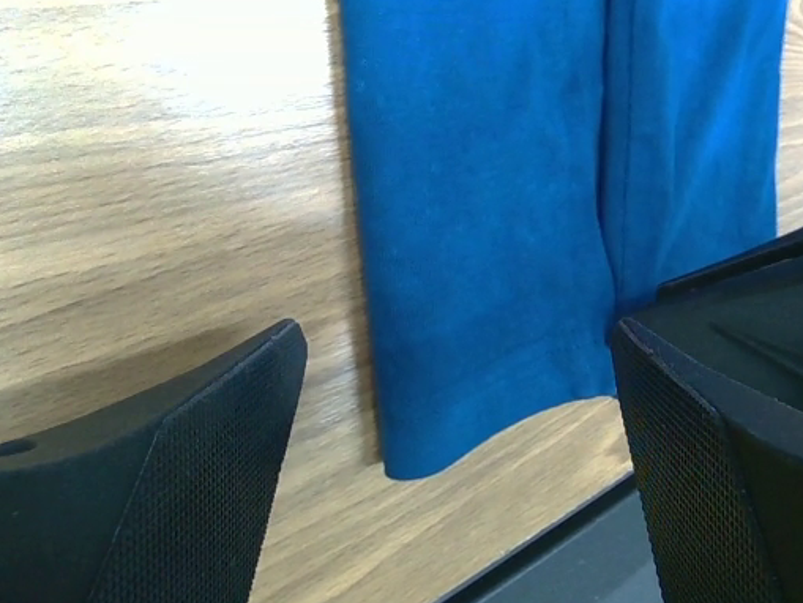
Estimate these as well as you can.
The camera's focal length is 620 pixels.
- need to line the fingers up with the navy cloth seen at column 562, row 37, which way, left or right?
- Right
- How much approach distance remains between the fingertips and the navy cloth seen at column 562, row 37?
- 0.107 m
